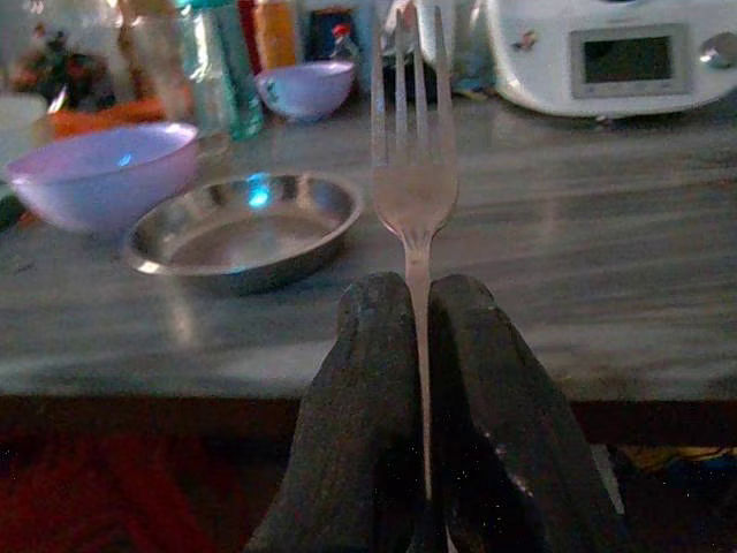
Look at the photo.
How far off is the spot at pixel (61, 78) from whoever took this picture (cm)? It's roughly 68.5 cm from the lens.
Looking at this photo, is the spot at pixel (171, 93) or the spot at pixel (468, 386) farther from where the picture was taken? The spot at pixel (171, 93) is the more distant one.
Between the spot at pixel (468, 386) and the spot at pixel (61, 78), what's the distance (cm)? Best guess: 83.1 cm.
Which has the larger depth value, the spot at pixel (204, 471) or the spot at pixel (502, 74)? The spot at pixel (204, 471), I'd say.
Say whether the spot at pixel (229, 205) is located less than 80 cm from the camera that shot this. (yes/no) yes
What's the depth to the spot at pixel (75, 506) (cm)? Somewhere near 51.7 cm.
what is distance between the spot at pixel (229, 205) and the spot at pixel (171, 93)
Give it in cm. Just about 21.8 cm.
